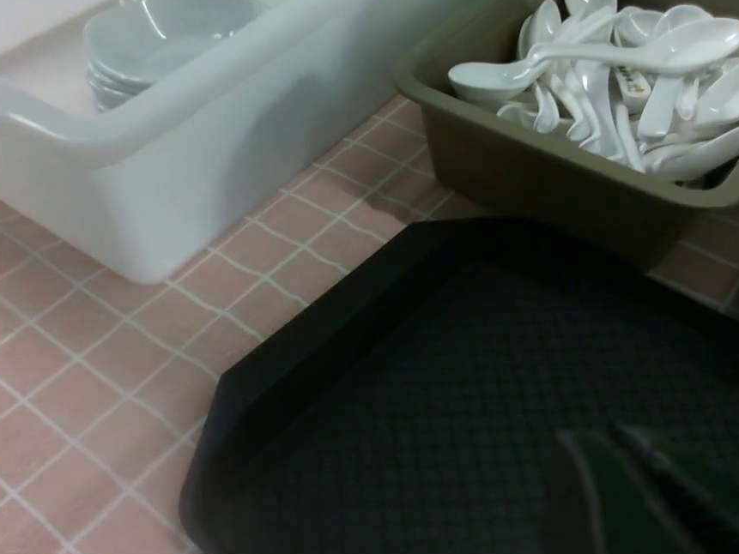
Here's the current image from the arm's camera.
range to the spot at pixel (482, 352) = 48 cm
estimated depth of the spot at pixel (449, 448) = 43 cm
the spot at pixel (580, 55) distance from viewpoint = 59 cm
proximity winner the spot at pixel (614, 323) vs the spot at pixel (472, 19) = the spot at pixel (614, 323)
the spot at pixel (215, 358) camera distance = 47 cm
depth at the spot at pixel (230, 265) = 53 cm
